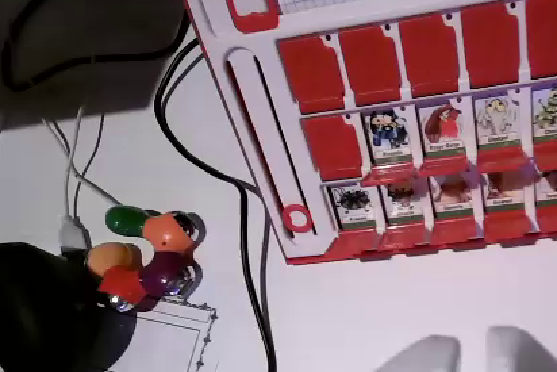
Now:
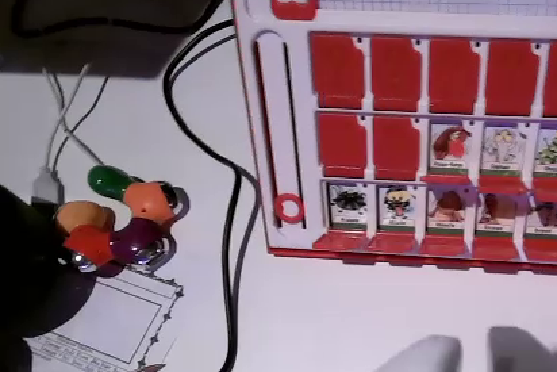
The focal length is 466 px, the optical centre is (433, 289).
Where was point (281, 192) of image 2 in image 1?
[286, 204]
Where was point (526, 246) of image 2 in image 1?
[539, 216]
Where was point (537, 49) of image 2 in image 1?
[513, 8]
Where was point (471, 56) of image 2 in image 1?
[444, 30]
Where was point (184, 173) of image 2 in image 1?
[194, 198]
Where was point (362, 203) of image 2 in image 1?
[367, 200]
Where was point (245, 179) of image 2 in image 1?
[251, 194]
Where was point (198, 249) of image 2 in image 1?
[222, 271]
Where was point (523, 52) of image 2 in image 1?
[499, 14]
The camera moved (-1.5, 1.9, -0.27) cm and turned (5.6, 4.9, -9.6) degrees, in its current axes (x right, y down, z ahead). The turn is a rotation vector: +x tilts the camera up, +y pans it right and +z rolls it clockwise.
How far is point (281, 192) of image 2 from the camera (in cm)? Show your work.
Match in image 1: (286, 204)
Lens distortion: small
Corrected for the turn = (286, 204) rotated by (-5.6, -4.9, 9.6) degrees = (257, 221)
Parallax in y = 221 - 192 = 29 px
Pixels from centre = 221 - 289 = -68 px
Depth = (focal length * move down - pixels from centre * move ahead) / parallax = (466 * 1.9 - (-68) * (-0.27)) / 29 = (885.4 - 18.36) / 29 = 867.04 / 29 = 29.9 cm
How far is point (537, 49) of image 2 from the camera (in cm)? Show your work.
Match in image 1: (513, 8)
Lens distortion: small
Corrected for the turn = (513, 8) rotated by (-5.6, -4.9, 9.6) degrees = (509, 83)
Parallax in y = 83 - 49 = 34 px
Pixels from centre = 83 - 289 = -206 px
Depth = (focal length * move down - pixels from centre * move ahead) / parallax = (466 * 1.9 - (-206) * (-0.27)) / 34 = (885.4 - 55.62) / 34 = 829.78 / 34 = 24.4 cm
